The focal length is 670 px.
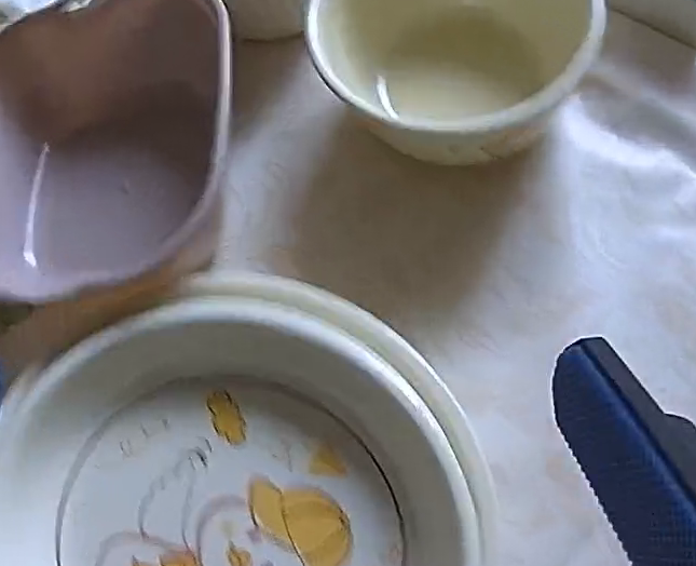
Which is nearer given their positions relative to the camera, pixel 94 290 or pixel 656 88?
pixel 94 290

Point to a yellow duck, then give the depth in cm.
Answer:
(239, 544), 21.8 cm

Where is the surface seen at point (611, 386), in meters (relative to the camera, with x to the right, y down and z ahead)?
(0.040, 0.017, 0.095)

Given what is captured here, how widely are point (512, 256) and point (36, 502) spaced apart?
206mm

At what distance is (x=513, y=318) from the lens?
0.245m

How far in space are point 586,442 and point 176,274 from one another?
173 millimetres

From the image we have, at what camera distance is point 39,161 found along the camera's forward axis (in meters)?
0.307

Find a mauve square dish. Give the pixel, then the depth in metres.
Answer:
(87, 156), 0.307 metres

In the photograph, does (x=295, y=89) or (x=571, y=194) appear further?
(x=295, y=89)

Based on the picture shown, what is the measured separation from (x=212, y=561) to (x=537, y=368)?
13.4 cm

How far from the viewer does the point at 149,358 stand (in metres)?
0.227

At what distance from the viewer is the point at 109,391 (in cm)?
23.1

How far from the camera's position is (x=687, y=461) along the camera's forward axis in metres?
0.079

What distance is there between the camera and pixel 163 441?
0.233 metres

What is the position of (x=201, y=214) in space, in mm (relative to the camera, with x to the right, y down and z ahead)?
(-48, -22, 215)

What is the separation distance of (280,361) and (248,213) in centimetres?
8.5

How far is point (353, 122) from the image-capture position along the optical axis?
286 millimetres

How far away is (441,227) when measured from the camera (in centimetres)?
26.2

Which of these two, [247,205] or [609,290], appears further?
[247,205]
